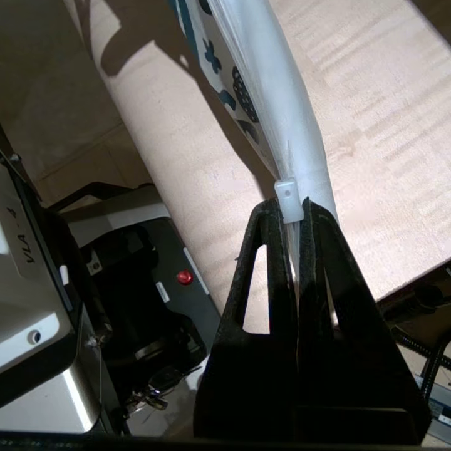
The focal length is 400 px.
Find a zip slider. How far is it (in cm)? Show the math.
Pixel: (288, 200)
Opposite edges: (284, 180), (294, 222)
Size in the image = sqrt((294 - 284)**2 + (222 - 180)**2) = 43 px
Real size ~ 1.3 cm
Distance from the camera = focal length * real size / size in the image = 400 * 1.3 / 43 = 12.1 cm
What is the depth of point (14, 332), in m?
0.339
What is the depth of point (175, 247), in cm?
82.2
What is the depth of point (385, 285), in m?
0.222
